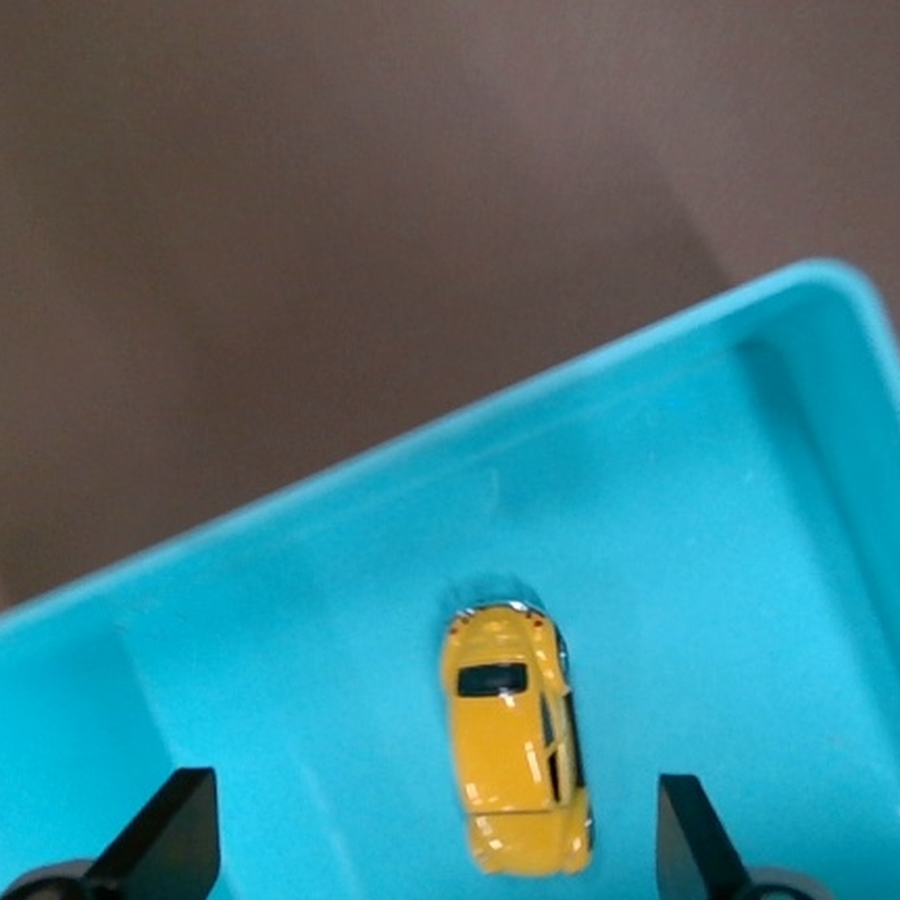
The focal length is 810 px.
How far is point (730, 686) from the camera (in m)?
0.30
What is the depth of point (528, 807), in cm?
28.7
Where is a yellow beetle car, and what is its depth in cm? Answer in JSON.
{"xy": [503, 661], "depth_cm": 28.3}
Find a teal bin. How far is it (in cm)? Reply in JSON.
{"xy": [715, 494], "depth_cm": 29.0}
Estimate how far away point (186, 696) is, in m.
0.35
